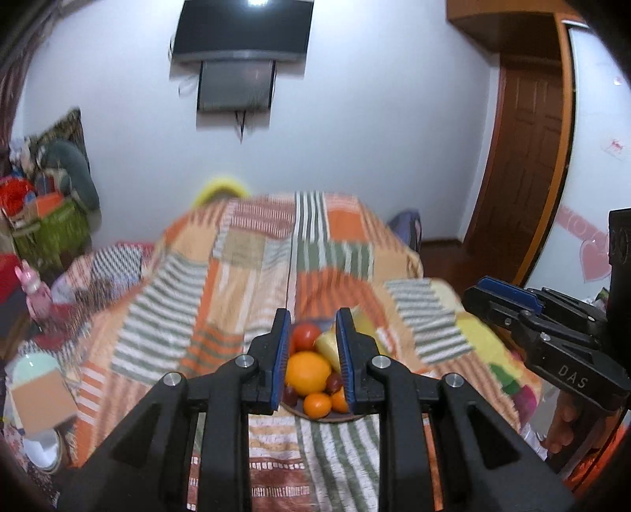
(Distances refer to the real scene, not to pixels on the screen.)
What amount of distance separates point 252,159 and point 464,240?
78.80 inches

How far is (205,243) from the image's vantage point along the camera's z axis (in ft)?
1.704

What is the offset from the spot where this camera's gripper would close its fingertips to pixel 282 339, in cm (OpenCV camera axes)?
(-1.4, 0.1, -3.5)

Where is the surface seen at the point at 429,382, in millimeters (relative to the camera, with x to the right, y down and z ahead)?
(38, 43, 66)

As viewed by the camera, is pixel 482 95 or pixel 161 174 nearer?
pixel 161 174

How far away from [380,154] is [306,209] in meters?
0.998

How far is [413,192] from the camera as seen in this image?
1696mm

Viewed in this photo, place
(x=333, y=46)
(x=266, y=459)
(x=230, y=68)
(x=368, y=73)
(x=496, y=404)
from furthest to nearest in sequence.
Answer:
(x=368, y=73) → (x=333, y=46) → (x=230, y=68) → (x=496, y=404) → (x=266, y=459)

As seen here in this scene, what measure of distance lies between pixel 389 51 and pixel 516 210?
1.517 metres

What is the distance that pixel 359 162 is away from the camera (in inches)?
57.21

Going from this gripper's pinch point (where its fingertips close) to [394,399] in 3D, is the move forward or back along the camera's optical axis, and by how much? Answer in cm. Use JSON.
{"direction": "back", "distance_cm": 7.3}

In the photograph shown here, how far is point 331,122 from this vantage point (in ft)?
4.155

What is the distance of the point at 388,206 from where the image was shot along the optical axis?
169.9cm

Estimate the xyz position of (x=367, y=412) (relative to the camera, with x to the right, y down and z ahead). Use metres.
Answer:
(0.016, 0.051, 0.065)

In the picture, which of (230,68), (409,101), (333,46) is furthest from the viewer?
(409,101)

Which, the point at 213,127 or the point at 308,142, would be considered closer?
the point at 213,127

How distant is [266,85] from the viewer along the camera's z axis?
994 mm

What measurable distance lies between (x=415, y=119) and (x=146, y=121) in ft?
5.488

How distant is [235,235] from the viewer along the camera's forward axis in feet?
1.846

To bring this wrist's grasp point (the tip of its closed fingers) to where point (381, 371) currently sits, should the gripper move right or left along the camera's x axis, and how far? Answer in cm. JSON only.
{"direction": "right", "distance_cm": 2.1}

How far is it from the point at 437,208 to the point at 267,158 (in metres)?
1.435

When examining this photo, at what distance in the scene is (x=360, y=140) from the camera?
1.372 meters

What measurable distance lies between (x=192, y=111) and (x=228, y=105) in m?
0.214

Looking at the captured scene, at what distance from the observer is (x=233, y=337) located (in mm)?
364

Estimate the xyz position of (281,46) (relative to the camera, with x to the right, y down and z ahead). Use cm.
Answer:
(-17.9, -106.5, 89.5)

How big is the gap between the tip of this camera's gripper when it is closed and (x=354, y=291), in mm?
379
